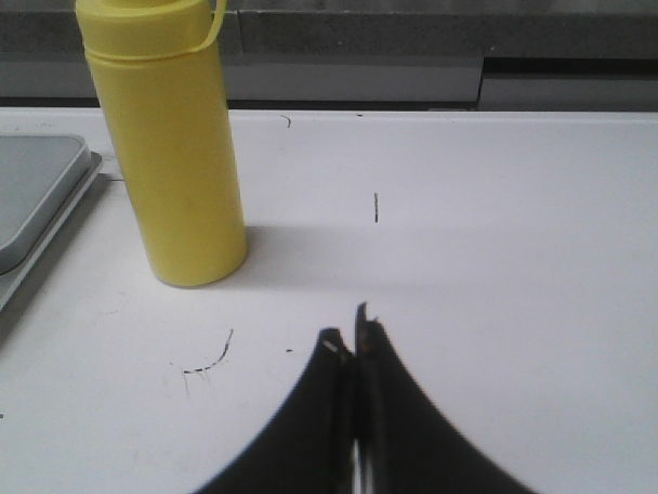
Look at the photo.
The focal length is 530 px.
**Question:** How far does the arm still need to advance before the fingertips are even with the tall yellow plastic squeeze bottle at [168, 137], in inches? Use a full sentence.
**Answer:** In the gripper's forward direction, the gap from the tips to the tall yellow plastic squeeze bottle at [168, 137] measures 6.4in.

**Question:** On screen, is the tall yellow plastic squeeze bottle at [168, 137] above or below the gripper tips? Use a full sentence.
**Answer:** The tall yellow plastic squeeze bottle at [168, 137] appears above the gripper tips in the 2D image.

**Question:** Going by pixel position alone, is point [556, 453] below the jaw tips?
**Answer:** Yes.

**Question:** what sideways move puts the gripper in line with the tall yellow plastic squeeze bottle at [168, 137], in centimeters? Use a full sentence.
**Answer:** I need to move sideways to line up with the tall yellow plastic squeeze bottle at [168, 137], and the move is 9.0cm to the left.

